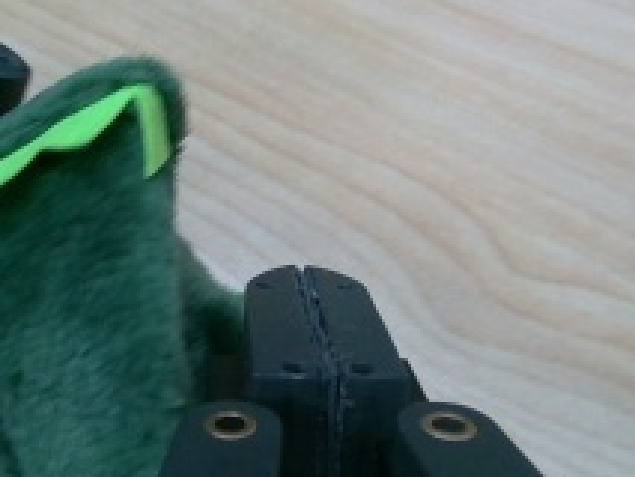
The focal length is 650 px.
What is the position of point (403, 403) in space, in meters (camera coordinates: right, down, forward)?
(0.010, 0.020, 0.078)

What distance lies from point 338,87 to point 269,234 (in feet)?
0.220

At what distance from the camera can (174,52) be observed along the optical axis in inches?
10.52

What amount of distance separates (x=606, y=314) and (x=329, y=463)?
11.6 cm

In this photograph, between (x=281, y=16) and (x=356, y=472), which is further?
(x=281, y=16)

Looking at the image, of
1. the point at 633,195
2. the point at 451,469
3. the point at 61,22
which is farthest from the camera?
the point at 61,22

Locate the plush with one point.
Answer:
(4, 326)

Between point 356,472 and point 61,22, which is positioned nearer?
point 356,472

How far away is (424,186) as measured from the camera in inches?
8.04

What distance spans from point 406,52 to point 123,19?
131 mm

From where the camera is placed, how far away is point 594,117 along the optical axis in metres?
0.210

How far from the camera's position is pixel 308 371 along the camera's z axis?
80 mm

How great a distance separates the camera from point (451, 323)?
0.571 feet

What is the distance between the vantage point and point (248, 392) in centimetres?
7.9

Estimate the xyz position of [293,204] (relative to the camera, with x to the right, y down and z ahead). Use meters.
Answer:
(-0.008, -0.011, 0.208)

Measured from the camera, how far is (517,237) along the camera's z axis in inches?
7.39

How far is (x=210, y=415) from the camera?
70 mm

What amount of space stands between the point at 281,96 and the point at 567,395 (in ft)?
0.460
